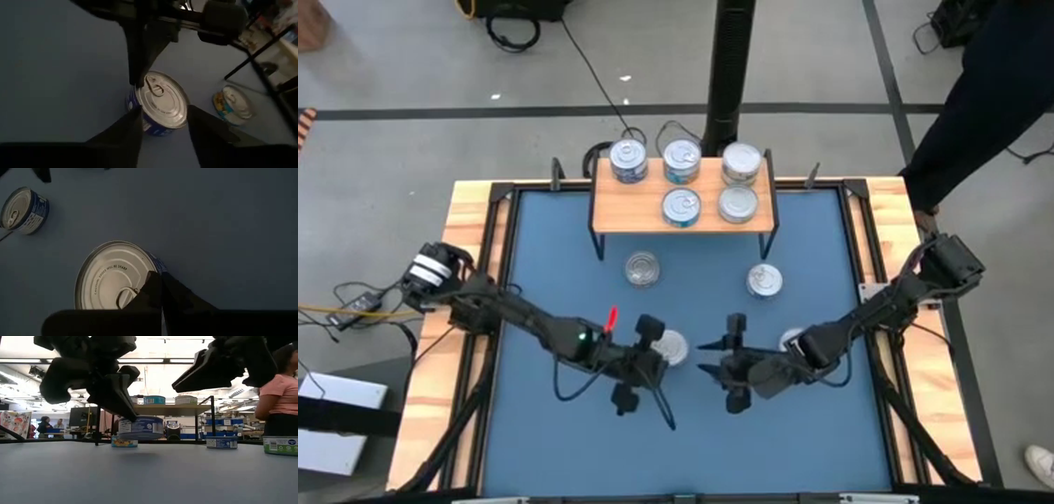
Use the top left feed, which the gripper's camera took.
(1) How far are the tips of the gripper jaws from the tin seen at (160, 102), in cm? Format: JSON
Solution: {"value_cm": 8}
